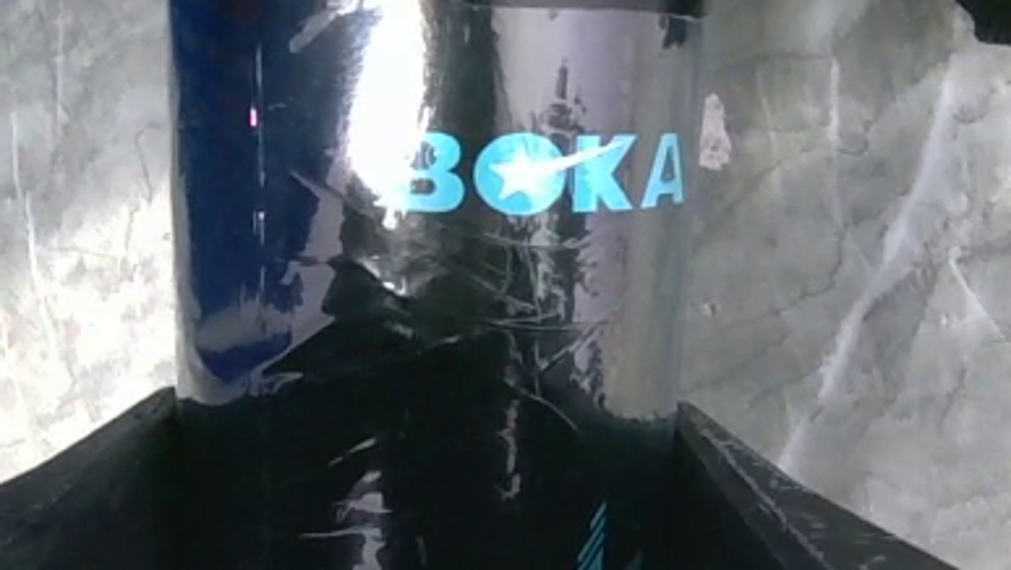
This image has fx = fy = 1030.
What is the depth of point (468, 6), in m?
0.096
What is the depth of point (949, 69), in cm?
14.6
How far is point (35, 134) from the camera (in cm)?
18.0
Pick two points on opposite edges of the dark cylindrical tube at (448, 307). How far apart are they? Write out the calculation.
Real size ~ 5.6 cm
Edge pixels: (181, 307), (677, 307)
Apparent size = 677 - 181 = 496 px
